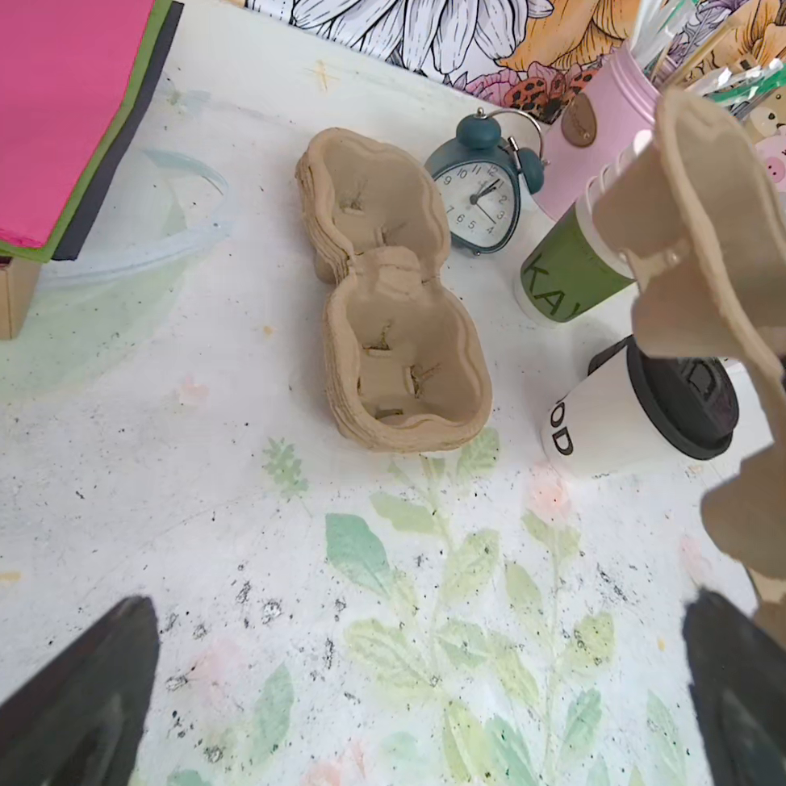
If the camera image were accidentally flipped horizontally twice, which side of the gripper would the alarm clock be on, left or right?
=> right
Is nudging the alarm clock to the right in the camera frame the way to close the gap between it and the gripper?
=> no
Sweeping a ruler's edge top-to-bottom across the picture, which object does it meet first, the brown pulp cup carrier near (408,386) or the alarm clock?
=> the alarm clock
